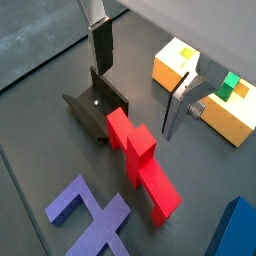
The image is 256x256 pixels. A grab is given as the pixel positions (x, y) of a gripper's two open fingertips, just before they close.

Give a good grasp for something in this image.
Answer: [[104, 145], [129, 116]]

